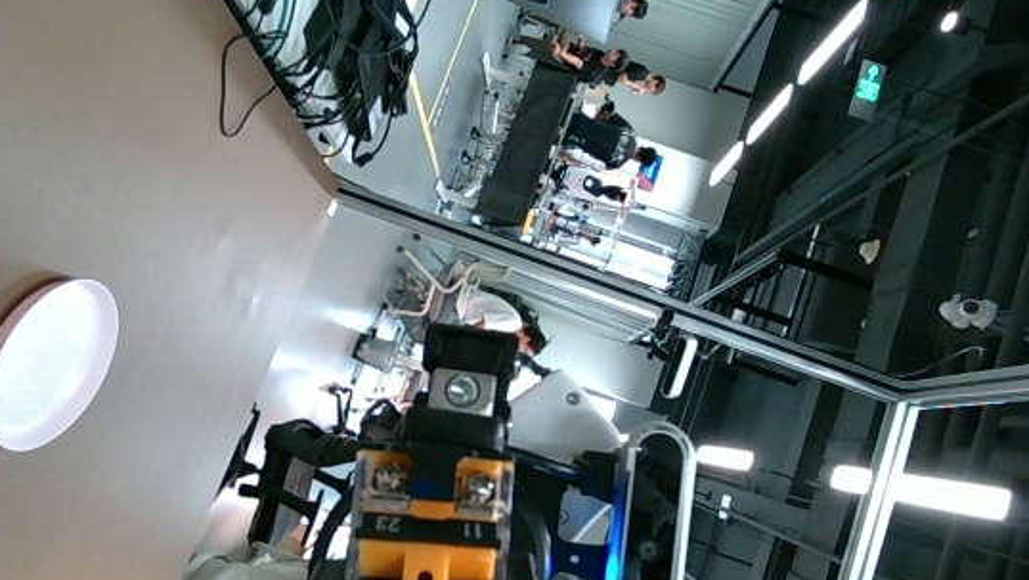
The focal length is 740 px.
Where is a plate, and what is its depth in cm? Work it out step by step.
Position in the image: (48, 358)
Endpoints: (3, 447), (87, 279)
Apparent size = sqrt((87 - 3)^2 + (447 - 279)^2) = 188 px
Real size: about 18.1 cm
Distance from the camera = focal length * real size / apparent size = 740 * 18.1 / 188 = 71.2 cm
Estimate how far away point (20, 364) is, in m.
0.703
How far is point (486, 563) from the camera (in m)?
0.137
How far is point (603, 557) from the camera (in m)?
0.328
